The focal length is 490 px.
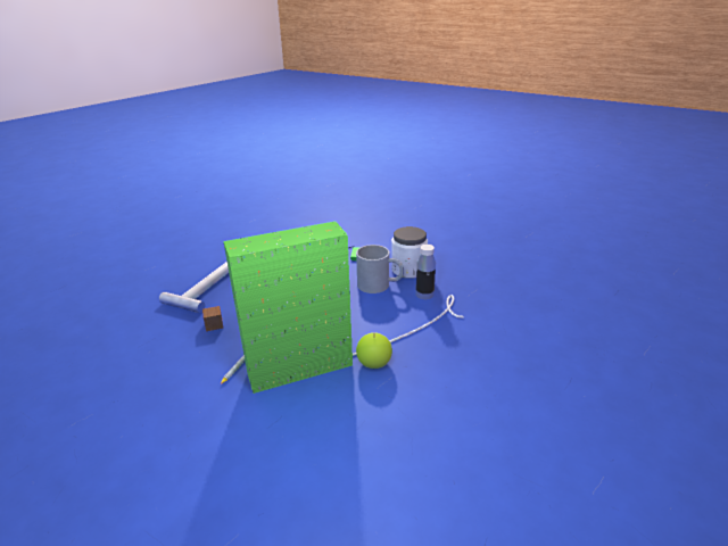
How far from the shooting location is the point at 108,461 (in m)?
0.77

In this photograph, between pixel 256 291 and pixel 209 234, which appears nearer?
pixel 256 291

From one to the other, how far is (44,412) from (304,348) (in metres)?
0.47

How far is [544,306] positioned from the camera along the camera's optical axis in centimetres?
111.6

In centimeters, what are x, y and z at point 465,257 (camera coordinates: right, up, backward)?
(27.3, 4.1, -132.1)

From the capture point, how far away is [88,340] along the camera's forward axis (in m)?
1.04

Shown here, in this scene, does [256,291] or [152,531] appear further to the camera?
[256,291]

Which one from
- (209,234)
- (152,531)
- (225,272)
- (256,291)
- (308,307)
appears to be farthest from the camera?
(209,234)

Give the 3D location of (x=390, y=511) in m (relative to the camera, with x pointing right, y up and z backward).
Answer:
(0.037, -0.334, -0.689)

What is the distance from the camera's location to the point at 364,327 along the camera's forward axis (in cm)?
106.1

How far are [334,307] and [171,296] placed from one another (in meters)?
0.47

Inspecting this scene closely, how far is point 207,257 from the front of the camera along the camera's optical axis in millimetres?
1348

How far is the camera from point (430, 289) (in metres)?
1.14

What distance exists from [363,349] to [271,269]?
24.6 centimetres

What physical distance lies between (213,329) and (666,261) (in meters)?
1.15

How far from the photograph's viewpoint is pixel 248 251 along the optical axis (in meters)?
0.76

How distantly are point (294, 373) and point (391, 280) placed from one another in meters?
0.38

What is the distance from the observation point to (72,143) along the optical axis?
2377mm

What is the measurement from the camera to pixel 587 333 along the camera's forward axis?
102.7 centimetres

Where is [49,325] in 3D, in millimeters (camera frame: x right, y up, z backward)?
(-694, -117, -1087)

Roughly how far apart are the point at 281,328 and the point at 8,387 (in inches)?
21.26

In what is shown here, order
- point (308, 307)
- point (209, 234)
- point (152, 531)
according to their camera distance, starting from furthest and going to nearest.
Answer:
point (209, 234) → point (308, 307) → point (152, 531)

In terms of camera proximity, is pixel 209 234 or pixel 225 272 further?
pixel 209 234
